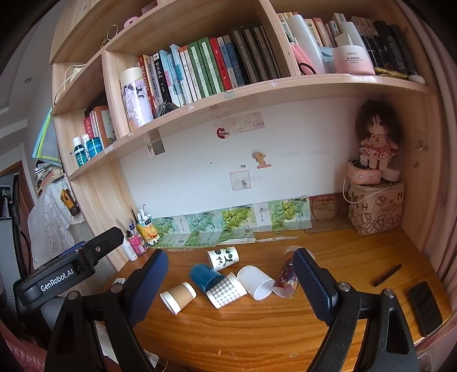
(1) Going by the photo, to move the brown-sleeved paper cup at pixel (176, 297) to where the bookshelf at pixel (100, 173) is, would you go right or left?
Solution: Left.
(2) Looking at the picture, would you say the bookshelf at pixel (100, 173) is left or right of the panda-print paper cup at pixel (221, 259)?
Solution: Left.
(3) Does the panda-print paper cup at pixel (221, 259) measure less than 4 cm in width? Answer yes or no.
Solution: No.
(4) The bookshelf at pixel (100, 173) is staying where it is; to get the brown-sleeved paper cup at pixel (176, 297) there, must it go farther from the camera or closer to it?
Solution: Farther.
(5) The plain white cup at pixel (257, 283) doesn't move. Which way, right or left, does the brown-sleeved paper cup at pixel (176, 297) need to travel in the image to reach it?
Solution: Right.
(6) Toward which side of the frame must the bookshelf at pixel (100, 173) be moved to get to the blue plastic cup at pixel (205, 278)? Say left or right.
Solution: Right.
(7) Relative to the photo, should the bookshelf at pixel (100, 173) be pushed down or up so it arrives at the panda-print paper cup at pixel (221, 259)?
Solution: Down.
(8) i need to know: does the bookshelf at pixel (100, 173) go farther from the camera or closer to the camera when it's moved to the plain white cup at pixel (257, 283)?
Solution: Closer.
